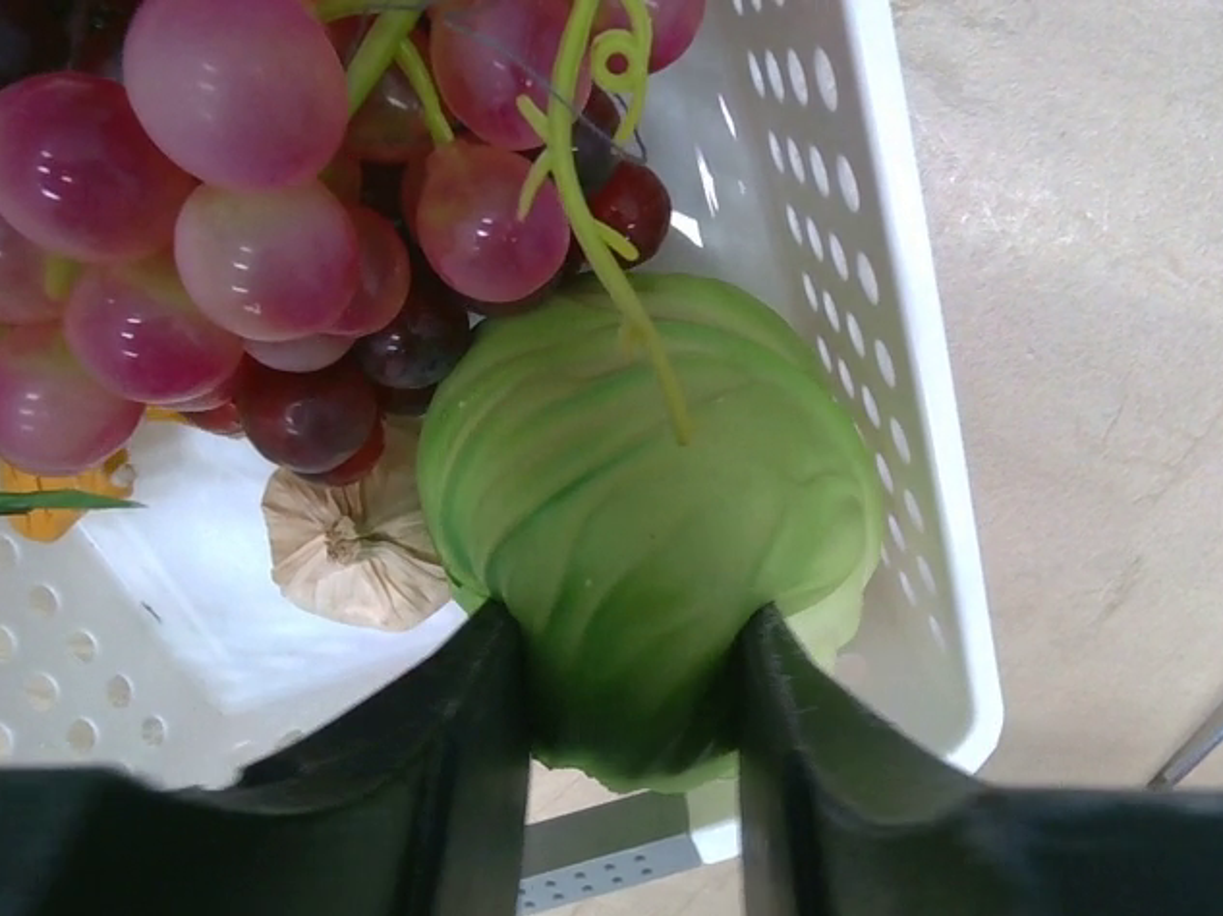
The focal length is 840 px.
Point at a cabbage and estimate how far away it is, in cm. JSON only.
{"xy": [634, 536], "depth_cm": 11.9}
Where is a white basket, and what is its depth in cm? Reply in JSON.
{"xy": [111, 646], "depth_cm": 20.9}
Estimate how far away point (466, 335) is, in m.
0.14
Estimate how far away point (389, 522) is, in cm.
17.8
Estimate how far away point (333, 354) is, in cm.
11.7
